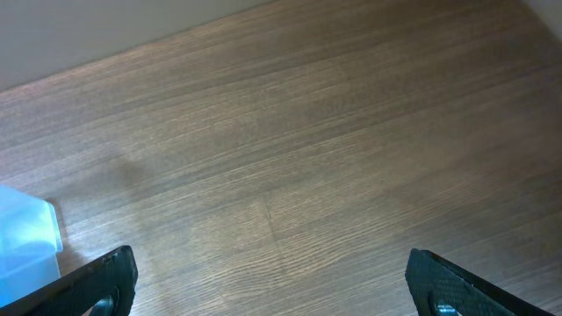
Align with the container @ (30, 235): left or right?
left
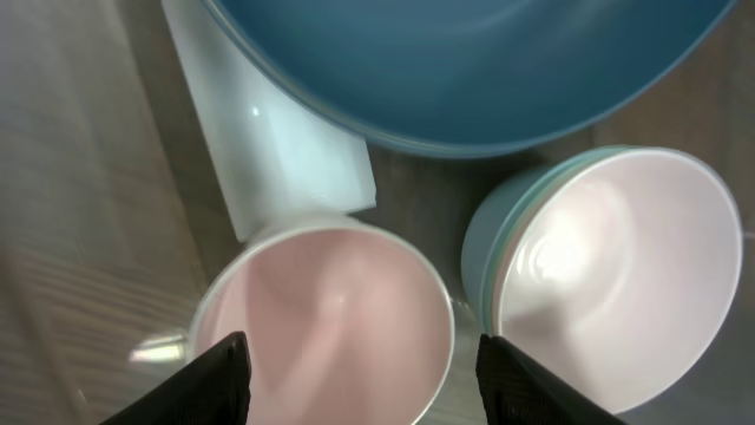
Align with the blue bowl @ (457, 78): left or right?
right
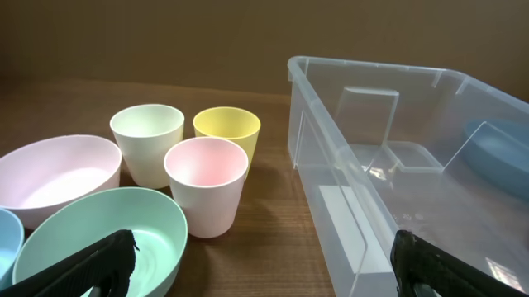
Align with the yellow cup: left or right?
left
